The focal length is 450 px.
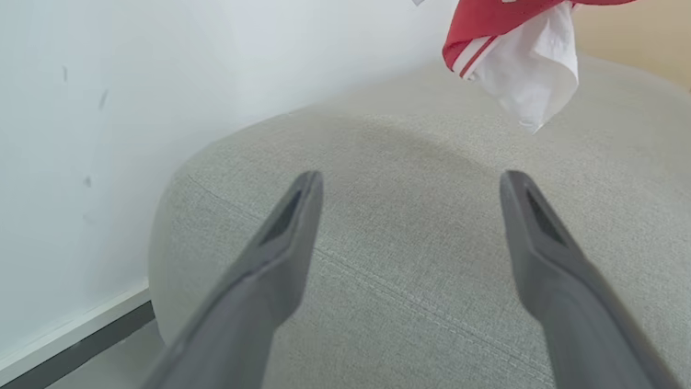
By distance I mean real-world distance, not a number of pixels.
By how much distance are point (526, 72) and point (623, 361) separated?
0.286 metres

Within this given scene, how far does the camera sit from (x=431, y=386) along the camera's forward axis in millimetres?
327

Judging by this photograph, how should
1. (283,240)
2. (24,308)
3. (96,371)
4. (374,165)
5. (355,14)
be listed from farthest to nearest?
(355,14) → (96,371) → (24,308) → (374,165) → (283,240)

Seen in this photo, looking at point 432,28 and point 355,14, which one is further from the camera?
point 432,28

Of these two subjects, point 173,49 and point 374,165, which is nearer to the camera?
point 374,165

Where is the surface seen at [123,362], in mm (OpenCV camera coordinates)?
(-294, 225, 641)

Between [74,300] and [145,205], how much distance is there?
0.140 m

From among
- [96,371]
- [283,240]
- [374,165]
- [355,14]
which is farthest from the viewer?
[355,14]

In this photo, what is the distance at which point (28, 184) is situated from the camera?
0.505 m

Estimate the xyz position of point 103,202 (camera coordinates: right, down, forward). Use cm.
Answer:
(-29.2, 0.9, 58.1)

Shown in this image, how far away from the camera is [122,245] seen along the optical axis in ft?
2.053

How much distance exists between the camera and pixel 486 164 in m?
0.469

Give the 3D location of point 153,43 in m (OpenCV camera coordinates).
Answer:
(-0.226, -0.180, 0.549)

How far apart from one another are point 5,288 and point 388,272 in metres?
0.438

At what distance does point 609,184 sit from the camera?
17.86 inches

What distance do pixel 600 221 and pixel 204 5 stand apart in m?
0.534

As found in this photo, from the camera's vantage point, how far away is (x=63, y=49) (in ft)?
1.570

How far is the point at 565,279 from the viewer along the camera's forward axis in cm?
7.9

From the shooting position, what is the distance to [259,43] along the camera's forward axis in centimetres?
67.5

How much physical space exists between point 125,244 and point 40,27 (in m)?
0.286

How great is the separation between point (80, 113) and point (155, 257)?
182mm

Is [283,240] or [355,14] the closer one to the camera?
[283,240]

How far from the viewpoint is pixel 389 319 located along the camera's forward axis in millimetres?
346
